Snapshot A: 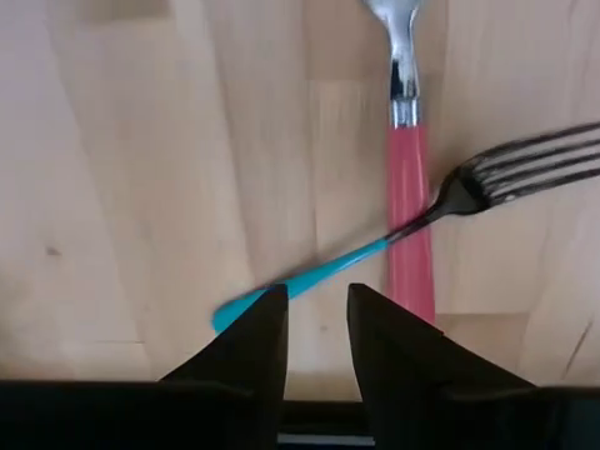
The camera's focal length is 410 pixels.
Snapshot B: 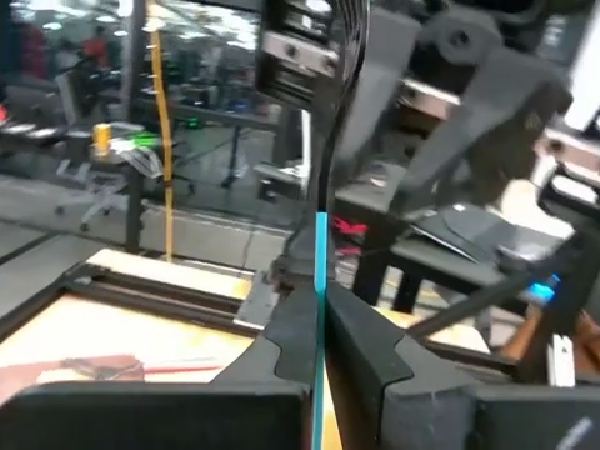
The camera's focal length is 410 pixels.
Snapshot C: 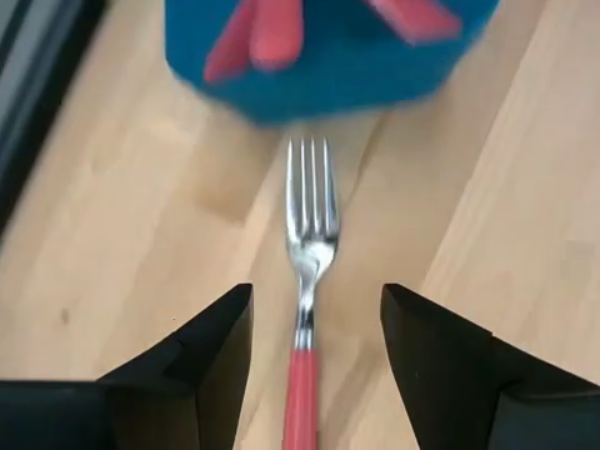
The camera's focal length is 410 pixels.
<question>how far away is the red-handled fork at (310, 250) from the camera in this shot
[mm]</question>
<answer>The depth is 206 mm.</answer>
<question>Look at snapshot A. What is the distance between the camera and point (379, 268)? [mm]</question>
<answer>The camera is 179 mm from point (379, 268).</answer>
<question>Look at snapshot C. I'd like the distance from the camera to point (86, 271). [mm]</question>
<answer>I'd estimate 231 mm.</answer>
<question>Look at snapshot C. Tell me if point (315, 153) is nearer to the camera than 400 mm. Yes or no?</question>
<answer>Yes.</answer>
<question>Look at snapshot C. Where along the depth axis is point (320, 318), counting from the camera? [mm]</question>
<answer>203 mm, roughly.</answer>
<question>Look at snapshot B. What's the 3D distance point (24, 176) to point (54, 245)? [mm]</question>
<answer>Roughly 1333 mm.</answer>
